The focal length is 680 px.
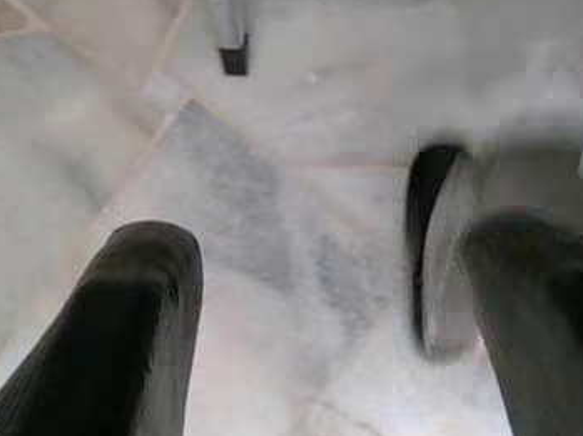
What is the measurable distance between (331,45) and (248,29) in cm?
7.9

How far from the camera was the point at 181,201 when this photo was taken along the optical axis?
64.7 cm

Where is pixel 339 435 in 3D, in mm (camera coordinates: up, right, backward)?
(-206, 46, -648)

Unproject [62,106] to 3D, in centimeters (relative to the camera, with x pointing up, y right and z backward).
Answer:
(10.7, -21.9, -65.0)

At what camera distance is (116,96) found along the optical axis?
0.64m

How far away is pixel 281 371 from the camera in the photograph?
0.65 metres

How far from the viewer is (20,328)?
2.213 feet

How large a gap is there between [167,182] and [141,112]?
71 millimetres

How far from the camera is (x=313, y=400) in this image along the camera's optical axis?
0.65 m

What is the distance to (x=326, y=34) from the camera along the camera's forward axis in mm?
619

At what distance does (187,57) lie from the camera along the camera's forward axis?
63.3cm

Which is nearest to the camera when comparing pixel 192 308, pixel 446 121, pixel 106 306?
pixel 106 306

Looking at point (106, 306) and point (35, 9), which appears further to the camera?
point (35, 9)

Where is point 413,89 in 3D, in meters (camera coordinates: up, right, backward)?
(0.117, 0.110, -0.615)

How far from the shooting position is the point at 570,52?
59.9 centimetres

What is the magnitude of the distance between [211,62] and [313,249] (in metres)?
0.20

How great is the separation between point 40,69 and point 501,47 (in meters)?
0.43

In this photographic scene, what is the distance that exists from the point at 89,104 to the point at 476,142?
36.4cm

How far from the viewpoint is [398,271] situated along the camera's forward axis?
24.80 inches

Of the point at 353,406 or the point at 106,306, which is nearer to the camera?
the point at 106,306

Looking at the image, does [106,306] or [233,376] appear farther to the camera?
[233,376]

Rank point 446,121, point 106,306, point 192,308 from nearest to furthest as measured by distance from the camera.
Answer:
point 106,306 < point 192,308 < point 446,121

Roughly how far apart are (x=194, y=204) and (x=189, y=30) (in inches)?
6.39
